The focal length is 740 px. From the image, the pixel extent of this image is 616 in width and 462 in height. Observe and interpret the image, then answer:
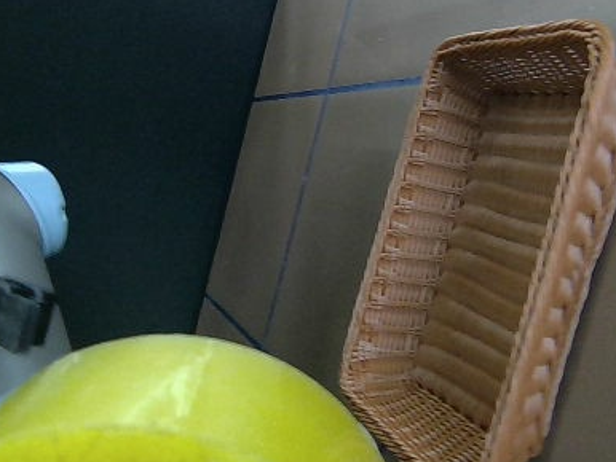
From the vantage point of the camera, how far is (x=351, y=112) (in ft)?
3.246

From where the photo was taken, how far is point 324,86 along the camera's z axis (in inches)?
43.68

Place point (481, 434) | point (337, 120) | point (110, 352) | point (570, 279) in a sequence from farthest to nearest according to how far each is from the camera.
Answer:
point (337, 120), point (481, 434), point (570, 279), point (110, 352)

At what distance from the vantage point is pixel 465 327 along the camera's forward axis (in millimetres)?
630

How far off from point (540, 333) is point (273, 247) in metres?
0.713

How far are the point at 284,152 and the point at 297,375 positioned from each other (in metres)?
1.087

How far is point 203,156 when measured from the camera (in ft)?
4.768

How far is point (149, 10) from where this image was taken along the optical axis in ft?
4.528

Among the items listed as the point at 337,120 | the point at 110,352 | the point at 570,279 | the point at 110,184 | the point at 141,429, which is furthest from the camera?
the point at 110,184

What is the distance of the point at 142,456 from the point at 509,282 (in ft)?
1.707

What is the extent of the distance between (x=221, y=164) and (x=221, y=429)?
4.522 ft

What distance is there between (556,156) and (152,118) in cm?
98.5

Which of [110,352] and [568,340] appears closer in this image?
[110,352]

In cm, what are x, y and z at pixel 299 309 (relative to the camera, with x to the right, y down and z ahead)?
(-1.2, 10.8, 100.9)

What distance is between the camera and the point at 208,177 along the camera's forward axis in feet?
4.797

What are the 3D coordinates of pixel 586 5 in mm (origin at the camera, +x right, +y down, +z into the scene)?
(225, -183, 591)

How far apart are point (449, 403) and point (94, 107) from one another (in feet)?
3.224

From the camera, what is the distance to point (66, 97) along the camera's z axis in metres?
1.353

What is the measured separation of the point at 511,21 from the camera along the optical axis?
2.247 feet

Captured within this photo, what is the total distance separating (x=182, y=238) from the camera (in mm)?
1461

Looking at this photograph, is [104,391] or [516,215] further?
[516,215]

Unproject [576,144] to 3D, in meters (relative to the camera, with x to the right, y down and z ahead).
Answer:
(0.170, -0.055, 0.465)

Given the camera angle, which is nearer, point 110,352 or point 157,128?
point 110,352
